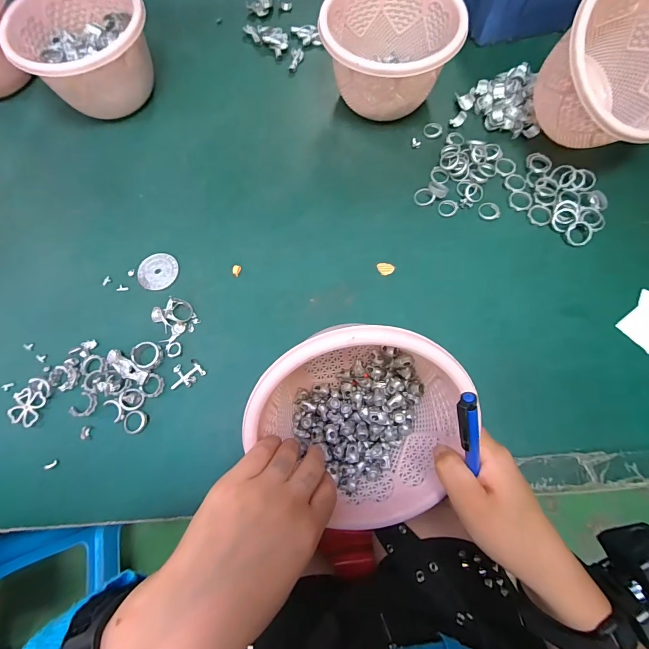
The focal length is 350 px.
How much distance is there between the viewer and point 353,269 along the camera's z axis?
0.372 metres

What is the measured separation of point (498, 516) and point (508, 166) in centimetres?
36.3

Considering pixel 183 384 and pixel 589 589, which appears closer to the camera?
pixel 589 589

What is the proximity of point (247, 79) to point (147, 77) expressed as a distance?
0.121 meters

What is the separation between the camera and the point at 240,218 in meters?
0.392

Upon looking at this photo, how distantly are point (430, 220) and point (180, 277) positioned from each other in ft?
0.907

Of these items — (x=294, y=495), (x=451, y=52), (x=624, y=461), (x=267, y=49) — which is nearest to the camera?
(x=294, y=495)

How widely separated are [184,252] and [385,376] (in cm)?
25.2

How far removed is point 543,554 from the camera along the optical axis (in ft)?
0.680

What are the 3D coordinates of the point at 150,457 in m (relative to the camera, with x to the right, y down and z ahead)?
(-0.159, 0.121, 0.321)

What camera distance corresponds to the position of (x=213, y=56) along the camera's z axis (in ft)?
1.551

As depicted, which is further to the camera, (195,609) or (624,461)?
(624,461)

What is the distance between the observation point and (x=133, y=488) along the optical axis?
0.311 metres

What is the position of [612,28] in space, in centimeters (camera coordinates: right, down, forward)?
(29.9, -30.8, 36.5)

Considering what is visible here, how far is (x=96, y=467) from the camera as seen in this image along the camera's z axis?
0.317 m

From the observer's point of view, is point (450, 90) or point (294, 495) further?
point (450, 90)

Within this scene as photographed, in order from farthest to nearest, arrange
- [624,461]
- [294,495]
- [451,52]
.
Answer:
[451,52] → [624,461] → [294,495]

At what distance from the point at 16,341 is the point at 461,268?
46.4 cm

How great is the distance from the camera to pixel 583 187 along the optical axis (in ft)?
1.246

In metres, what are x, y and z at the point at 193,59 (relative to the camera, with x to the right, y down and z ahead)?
(-0.175, -0.354, 0.470)

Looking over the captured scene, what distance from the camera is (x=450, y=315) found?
35.9 centimetres

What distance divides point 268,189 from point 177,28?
29.9cm

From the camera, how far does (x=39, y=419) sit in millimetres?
329
